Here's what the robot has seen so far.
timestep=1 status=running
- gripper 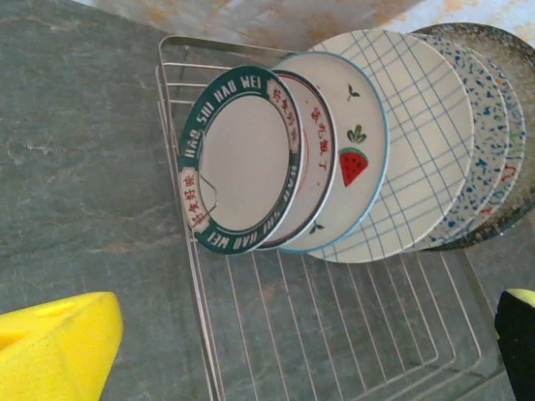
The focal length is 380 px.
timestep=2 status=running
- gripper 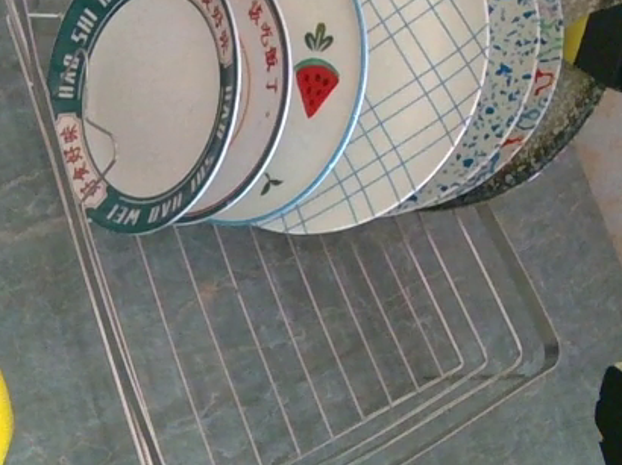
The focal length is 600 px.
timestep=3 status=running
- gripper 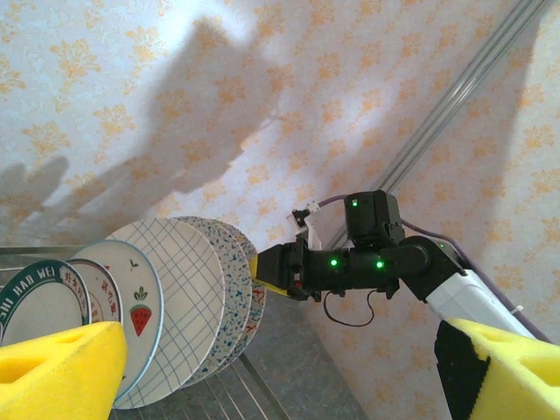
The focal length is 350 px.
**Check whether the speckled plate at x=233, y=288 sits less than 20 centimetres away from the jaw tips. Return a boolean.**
false

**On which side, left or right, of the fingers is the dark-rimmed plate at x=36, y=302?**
left

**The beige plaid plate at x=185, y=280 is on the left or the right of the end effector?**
left

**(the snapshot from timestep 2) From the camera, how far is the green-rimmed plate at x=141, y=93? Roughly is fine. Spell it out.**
thirty-eight centimetres

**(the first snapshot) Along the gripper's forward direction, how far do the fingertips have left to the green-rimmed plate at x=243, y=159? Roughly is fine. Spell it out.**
twenty-six centimetres

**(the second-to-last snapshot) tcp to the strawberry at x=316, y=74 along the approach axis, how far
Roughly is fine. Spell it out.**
thirty centimetres

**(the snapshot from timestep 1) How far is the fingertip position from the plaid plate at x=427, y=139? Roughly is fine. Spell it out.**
thirty-one centimetres

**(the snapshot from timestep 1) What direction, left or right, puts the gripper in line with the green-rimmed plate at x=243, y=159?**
left

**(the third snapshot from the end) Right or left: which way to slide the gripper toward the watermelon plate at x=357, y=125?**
right

